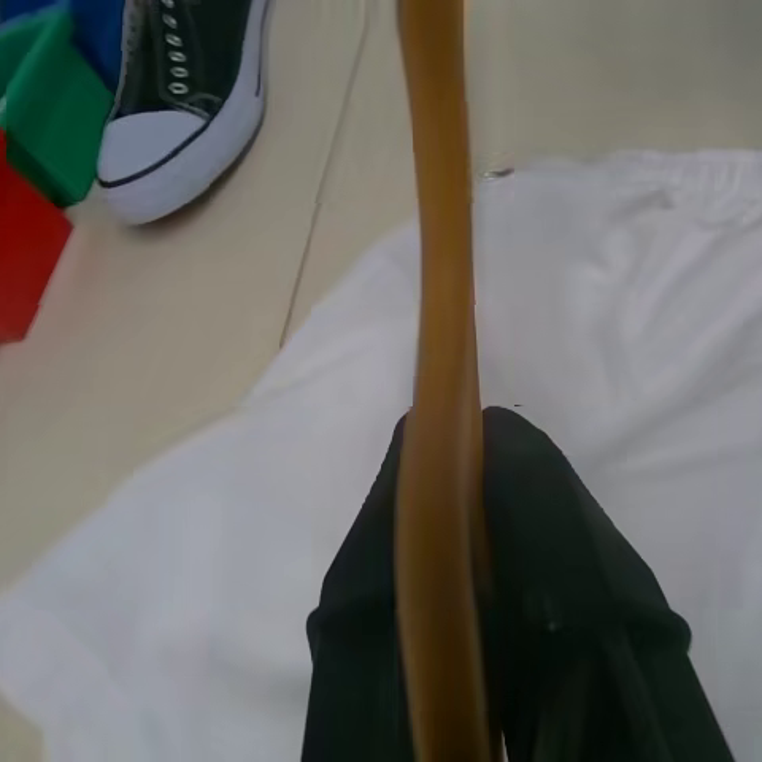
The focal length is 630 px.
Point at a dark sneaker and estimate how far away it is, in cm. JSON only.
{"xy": [188, 110], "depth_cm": 37.3}
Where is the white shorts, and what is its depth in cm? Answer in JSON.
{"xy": [700, 318], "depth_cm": 21.3}
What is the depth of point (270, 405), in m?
0.270
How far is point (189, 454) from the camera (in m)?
0.277
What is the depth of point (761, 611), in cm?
16.7
